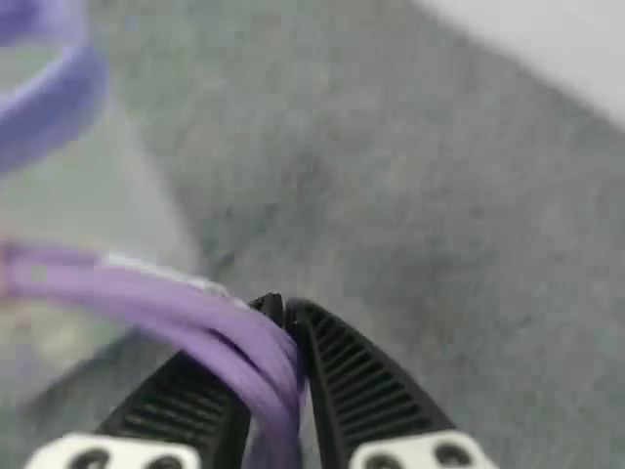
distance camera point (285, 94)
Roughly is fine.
Approx. 0.32 metres.
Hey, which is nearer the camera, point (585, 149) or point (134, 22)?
Point (134, 22).
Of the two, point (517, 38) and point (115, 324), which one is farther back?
Point (517, 38).
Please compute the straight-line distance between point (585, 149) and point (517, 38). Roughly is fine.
Approx. 0.11 metres.
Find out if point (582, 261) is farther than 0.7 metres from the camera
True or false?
False.
